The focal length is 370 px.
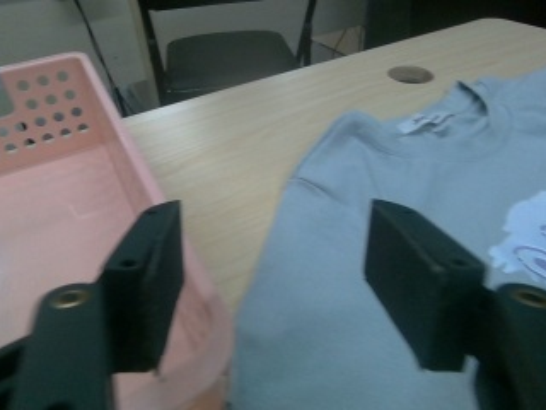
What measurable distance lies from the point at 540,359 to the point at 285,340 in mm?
150

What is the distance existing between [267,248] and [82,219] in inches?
5.29

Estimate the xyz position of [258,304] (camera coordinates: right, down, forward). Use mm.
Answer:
(-9, 56, 209)

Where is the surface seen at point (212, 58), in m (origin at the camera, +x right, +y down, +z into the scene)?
(-0.183, -0.438, 1.098)

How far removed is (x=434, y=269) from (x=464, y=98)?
1.179 feet

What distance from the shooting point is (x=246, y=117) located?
370 millimetres

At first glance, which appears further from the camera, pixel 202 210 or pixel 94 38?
pixel 94 38

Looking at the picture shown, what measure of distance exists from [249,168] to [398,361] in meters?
0.180

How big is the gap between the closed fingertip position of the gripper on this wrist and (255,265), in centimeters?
12.4

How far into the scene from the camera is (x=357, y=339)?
195mm

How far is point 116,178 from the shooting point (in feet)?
0.941

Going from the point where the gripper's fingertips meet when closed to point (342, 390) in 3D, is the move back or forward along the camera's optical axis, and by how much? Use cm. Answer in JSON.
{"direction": "forward", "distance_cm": 6.4}

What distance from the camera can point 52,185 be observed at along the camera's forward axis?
0.926 feet

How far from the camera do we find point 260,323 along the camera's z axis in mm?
200

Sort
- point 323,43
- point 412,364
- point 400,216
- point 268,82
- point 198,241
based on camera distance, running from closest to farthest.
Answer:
point 400,216
point 412,364
point 198,241
point 268,82
point 323,43

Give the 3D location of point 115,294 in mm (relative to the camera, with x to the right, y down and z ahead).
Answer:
(-31, 17, 69)

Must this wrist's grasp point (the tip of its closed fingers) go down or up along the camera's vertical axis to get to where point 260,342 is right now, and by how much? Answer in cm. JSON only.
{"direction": "down", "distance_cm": 6.4}

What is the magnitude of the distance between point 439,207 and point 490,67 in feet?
0.906

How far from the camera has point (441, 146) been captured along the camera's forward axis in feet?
1.023

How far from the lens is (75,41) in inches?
47.88

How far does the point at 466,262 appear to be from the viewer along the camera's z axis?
0.074 meters

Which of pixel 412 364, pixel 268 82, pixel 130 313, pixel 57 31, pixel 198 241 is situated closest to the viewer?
pixel 130 313

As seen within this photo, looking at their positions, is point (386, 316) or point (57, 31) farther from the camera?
point (57, 31)

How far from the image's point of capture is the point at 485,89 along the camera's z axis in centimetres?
37.6

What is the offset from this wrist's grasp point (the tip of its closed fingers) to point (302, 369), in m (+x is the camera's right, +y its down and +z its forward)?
(0.015, 0.074, 0.070)

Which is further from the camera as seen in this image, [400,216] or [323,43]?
[323,43]

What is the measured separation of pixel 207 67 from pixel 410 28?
88.2cm
